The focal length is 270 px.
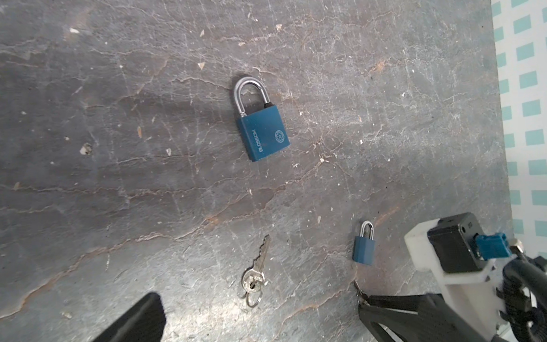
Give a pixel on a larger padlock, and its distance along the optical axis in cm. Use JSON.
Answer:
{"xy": [262, 130], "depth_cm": 21.4}

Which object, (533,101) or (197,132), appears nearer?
(197,132)

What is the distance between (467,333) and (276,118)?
7.10 inches

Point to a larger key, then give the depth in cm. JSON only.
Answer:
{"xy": [256, 272], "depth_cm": 22.0}

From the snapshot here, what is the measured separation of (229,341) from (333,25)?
0.30 metres

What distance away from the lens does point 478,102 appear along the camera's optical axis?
0.48 meters

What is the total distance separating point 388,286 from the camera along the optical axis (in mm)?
306

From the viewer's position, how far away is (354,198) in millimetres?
285

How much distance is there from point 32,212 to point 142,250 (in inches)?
2.35

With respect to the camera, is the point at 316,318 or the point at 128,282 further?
the point at 316,318

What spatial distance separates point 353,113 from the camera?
29.4cm

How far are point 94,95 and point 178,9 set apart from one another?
3.36 inches

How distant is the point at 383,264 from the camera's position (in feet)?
0.99

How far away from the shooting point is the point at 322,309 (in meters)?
0.25

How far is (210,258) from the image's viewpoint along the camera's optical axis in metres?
0.20

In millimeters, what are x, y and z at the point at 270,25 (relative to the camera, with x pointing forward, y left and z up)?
(242, 2, 127)

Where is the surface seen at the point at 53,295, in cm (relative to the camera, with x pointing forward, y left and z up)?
(15.7, 12.1, -6.4)

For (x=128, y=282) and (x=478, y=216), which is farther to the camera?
(x=478, y=216)

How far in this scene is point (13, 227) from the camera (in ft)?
0.49
